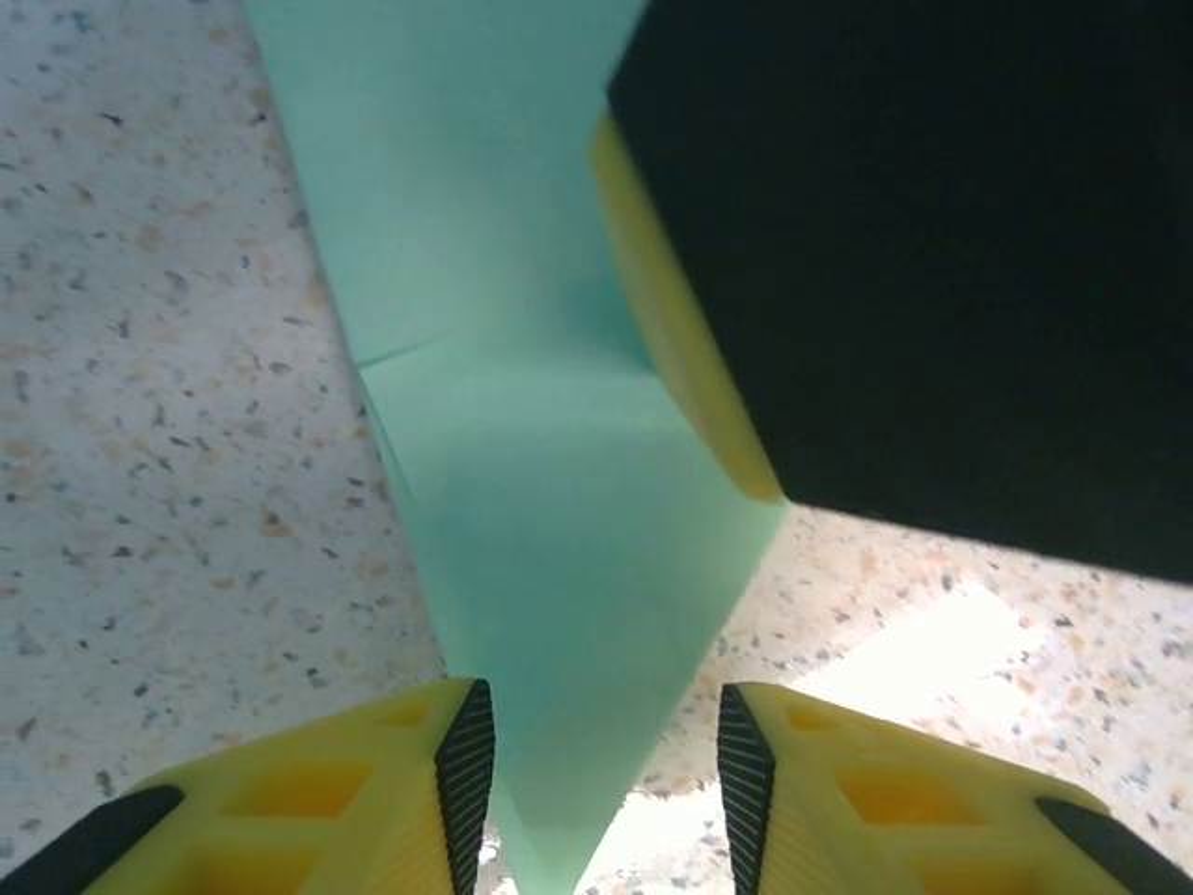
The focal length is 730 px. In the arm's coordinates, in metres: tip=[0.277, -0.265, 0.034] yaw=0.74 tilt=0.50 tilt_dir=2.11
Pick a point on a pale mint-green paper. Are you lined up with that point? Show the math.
Pale mint-green paper: at (586, 541)
Where the gripper would land: (591, 662)
Offset right in the image ≈ 0.000 m
Offset up in the image ≈ 0.019 m
Image right, in the arm's axes = (cos(yaw), sin(yaw)) = (cos(0.74), sin(0.74)) = (0.738, 0.674)
Image up, in the arm's axes = (-sin(yaw), cos(yaw)) = (-0.674, 0.738)
Move = offset right · image right + offset up · image up = 0.000 · (0.738, 0.674) + 0.019 · (-0.674, 0.738) = (-0.013, 0.014) m
Target = tip + move = (0.277, -0.265) + (-0.013, 0.014) = (0.264, -0.251) m
Length of the move = √((-0.013)² + 0.014²) = 0.019 m
Lined up (within 0.02 m)? 0.019 < 0.02, so yes
